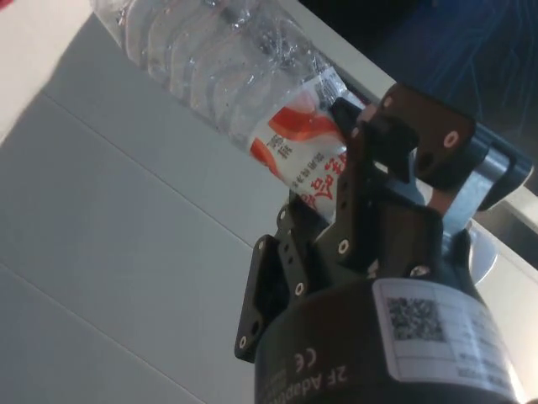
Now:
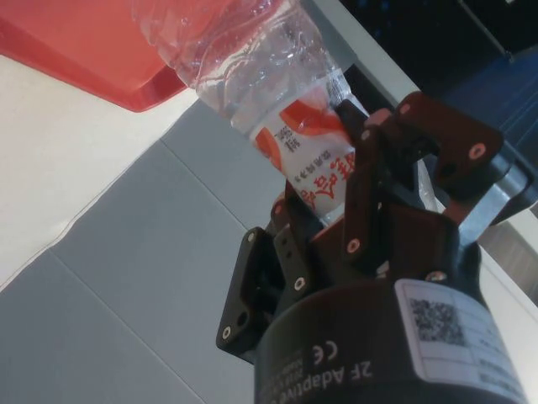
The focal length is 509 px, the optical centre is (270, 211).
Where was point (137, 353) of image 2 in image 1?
[96, 344]
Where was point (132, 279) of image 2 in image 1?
[77, 269]
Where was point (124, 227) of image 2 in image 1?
[60, 217]
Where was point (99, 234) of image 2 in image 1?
[35, 229]
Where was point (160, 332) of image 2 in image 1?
[116, 319]
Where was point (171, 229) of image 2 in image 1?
[109, 211]
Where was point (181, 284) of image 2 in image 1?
[130, 265]
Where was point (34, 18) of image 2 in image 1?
out of view
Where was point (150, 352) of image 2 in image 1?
[109, 340]
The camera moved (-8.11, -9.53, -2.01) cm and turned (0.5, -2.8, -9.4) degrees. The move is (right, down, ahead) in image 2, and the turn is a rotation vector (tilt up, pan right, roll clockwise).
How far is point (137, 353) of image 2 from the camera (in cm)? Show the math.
Match in image 1: (96, 344)
Lens distortion: small
With the camera's turn undone = (96, 344) rotated by (-0.5, 2.8, 9.4) degrees = (104, 319)
Disparity in y = 319 - 353 = -34 px
Pixels from centre = 319 - 211 = 108 px
Depth = (focal length · move down - pixels from centre · move ahead) / disparity = (509 · (-9.53) - 108 · (-2.01)) / (-34) = (-4850.77 - (-217.08)) / (-34) = -4633.69 / (-34) = 136.3 cm
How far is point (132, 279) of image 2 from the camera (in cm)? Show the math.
Match in image 1: (77, 269)
Lens distortion: small
With the camera's turn undone = (77, 269) rotated by (-0.5, 2.8, 9.4) degrees = (98, 243)
Disparity in y = 243 - 279 = -36 px
Pixels from centre = 243 - 211 = 32 px
Depth = (focal length · move down - pixels from centre · move ahead) / disparity = (509 · (-9.53) - 32 · (-2.01)) / (-36) = (-4850.77 - (-64.32)) / (-36) = -4786.45 / (-36) = 133.0 cm
